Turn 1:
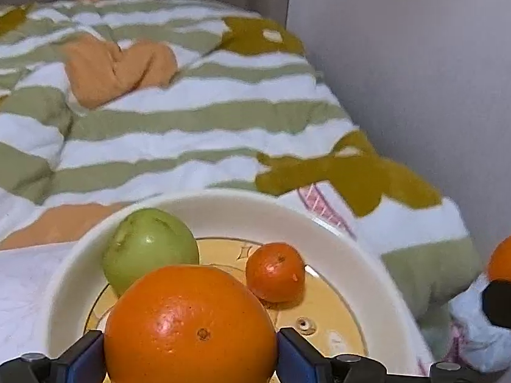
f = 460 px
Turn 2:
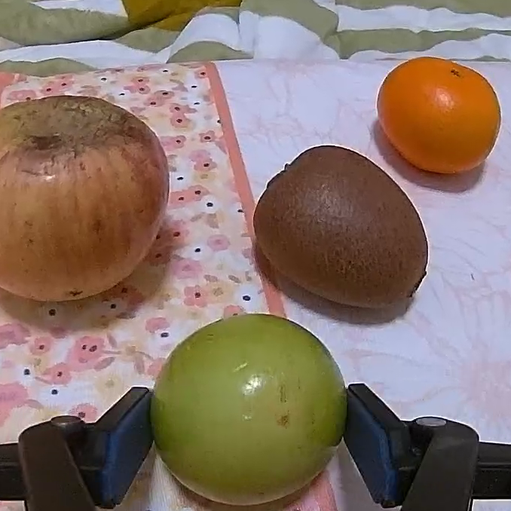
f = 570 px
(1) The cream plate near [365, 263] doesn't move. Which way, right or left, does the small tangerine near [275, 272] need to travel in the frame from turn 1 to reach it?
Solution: Right.
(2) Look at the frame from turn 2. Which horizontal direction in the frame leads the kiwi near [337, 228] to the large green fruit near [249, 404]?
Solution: Left.
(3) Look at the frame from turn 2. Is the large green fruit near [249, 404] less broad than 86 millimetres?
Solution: Yes.
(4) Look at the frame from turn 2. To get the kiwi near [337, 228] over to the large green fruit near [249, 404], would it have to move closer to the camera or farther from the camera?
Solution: Closer.
